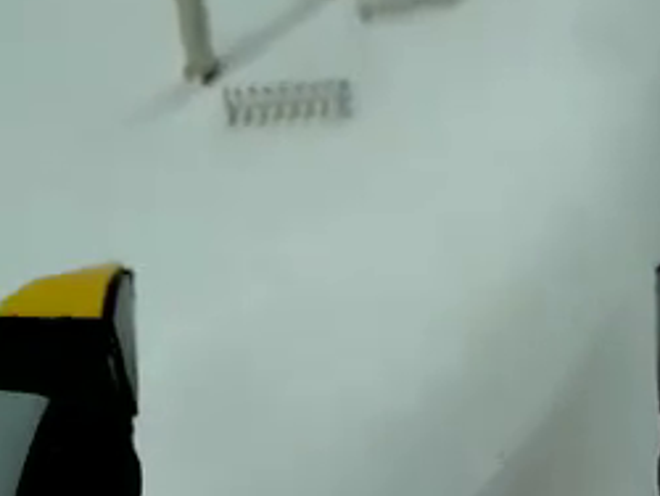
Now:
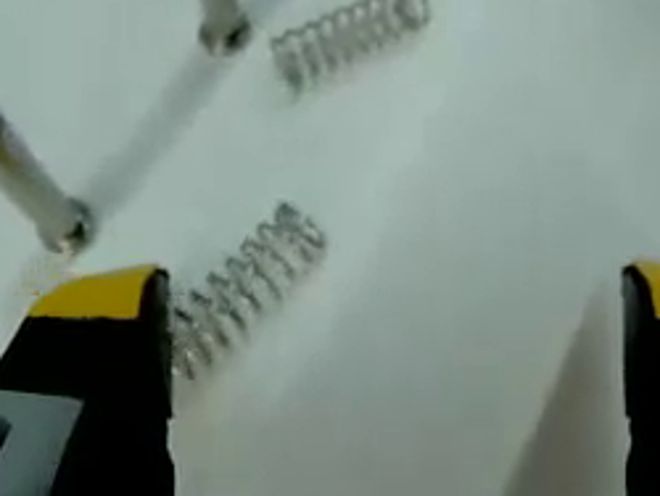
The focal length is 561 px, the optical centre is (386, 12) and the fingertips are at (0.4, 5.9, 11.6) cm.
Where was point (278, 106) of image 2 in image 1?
[355, 29]
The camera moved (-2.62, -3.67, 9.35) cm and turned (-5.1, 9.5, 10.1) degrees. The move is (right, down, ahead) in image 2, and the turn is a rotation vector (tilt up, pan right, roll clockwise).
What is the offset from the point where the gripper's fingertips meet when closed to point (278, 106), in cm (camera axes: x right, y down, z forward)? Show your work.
Same point in image 1: (355, 29)
Lens distortion: small
Without the rotation = (355, 29) rotated by (5.1, -9.5, -10.1) degrees = (259, -7)
Shift in y = -7 − 106 = -113 px
Pixels from centre = -7 − 12 = -19 px
Depth = (focal length × move down − pixels from centre × move ahead) ÷ shift = (561 × (-3.67) − (-19) × 9.35) ÷ (-113) = (-2058.87 − (-177.65)) ÷ (-113) = -1881.22 ÷ (-113) = 16.6 cm
Right of the camera ≈ -3.3 cm
Down from the camera ≈ 2.9 cm
Offset = (right, down, depth) − fingertips = (-3.3, 2.9, 16.6) − (0.4, 5.9, 11.6) = (-3.7, -3.0, 5.0) cm
Between the fingers? no
